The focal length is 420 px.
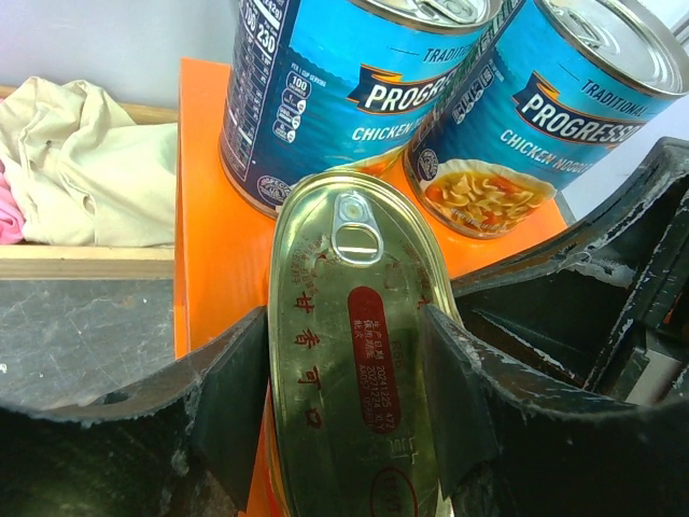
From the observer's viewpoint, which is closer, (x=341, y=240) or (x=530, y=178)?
(x=341, y=240)

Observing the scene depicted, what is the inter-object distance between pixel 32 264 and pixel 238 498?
18.17 inches

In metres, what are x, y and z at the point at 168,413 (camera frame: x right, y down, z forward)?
(-0.028, 0.024, 0.064)

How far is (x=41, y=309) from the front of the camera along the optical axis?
45.2 centimetres

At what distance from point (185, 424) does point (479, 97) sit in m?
0.174

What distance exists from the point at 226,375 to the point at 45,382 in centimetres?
44.7

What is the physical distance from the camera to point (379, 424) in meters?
0.125

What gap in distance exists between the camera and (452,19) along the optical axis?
0.128 m

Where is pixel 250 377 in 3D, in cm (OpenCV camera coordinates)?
(-2.7, 3.2, 11.3)

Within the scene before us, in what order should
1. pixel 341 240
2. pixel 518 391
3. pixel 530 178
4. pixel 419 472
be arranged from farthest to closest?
1. pixel 530 178
2. pixel 341 240
3. pixel 419 472
4. pixel 518 391

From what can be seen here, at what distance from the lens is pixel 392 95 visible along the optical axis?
136 mm

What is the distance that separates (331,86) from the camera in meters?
0.133

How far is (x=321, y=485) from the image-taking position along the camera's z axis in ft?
0.370

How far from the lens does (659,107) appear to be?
0.535 ft

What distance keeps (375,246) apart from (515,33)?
0.102m

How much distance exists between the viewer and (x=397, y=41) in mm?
119

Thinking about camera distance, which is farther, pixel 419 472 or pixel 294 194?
pixel 294 194

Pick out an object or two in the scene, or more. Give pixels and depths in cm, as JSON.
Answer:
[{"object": "flat oval gold-topped tin", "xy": [355, 355], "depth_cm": 13.3}]
